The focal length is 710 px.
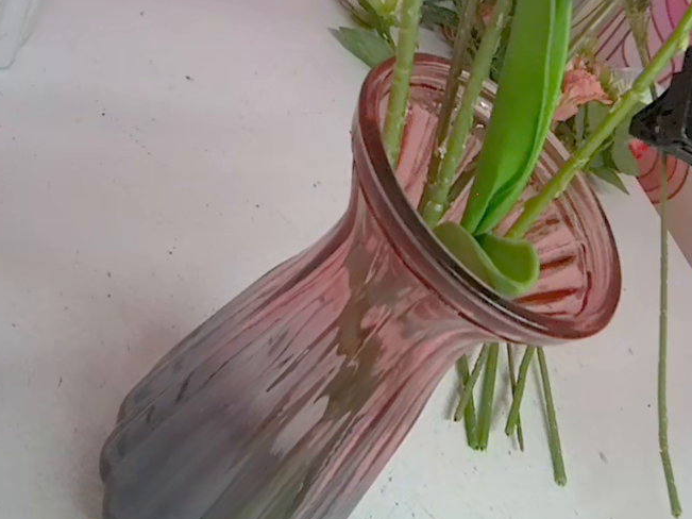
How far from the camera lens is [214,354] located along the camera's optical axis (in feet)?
0.890

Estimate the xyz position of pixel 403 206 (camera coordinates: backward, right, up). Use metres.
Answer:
(-0.182, 0.016, 0.013)

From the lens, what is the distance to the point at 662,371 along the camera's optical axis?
592 millimetres

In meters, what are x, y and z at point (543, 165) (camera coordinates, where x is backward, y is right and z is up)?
(-0.240, 0.070, 0.031)

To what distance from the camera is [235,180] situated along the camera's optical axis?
0.464 metres

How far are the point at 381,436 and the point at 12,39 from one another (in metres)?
0.290

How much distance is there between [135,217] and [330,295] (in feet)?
0.698

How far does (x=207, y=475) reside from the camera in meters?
0.272

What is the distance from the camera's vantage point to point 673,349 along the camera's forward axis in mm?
639

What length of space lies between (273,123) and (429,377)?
1.035 ft

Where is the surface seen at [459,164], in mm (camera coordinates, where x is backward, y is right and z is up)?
(-235, 40, 30)

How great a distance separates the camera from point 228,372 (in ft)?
0.862

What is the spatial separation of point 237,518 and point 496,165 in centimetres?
14.9

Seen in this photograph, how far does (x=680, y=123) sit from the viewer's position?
17.58 inches

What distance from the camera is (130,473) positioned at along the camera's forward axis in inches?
11.79

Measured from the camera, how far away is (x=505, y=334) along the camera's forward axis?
0.185 m

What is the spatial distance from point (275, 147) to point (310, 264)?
27.3cm
